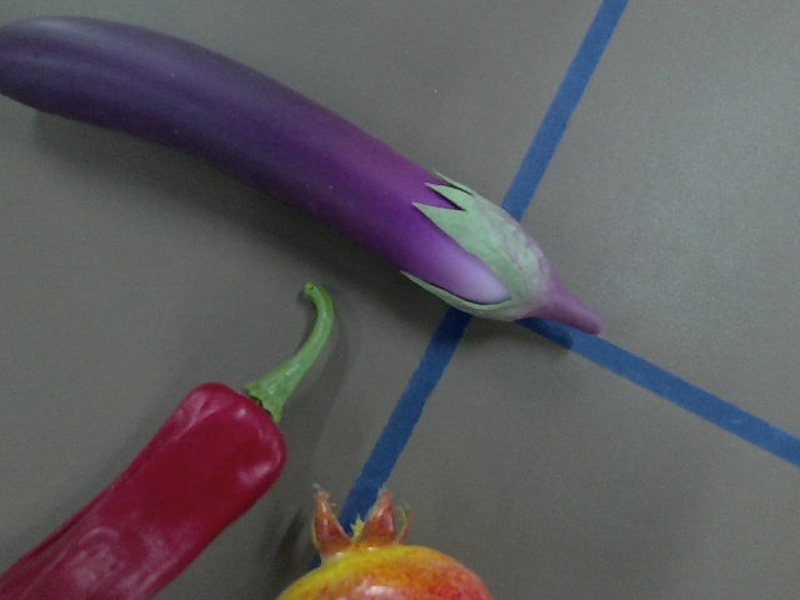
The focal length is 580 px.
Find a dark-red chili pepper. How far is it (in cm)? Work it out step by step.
Position in the image: (215, 456)
Edges: (154, 436), (234, 519)
Apparent size = √((234 − 154)² + (519 − 436)²) = 115 px
Physical size ≈ 3.7 cm
Distance from the camera = focal length × physical size ÷ apparent size = 580 × 3.7 ÷ 115 = 18.7 cm
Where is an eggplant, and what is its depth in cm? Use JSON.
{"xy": [145, 84], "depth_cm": 20.1}
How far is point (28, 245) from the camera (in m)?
0.227
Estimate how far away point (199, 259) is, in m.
0.226
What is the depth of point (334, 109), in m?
0.240
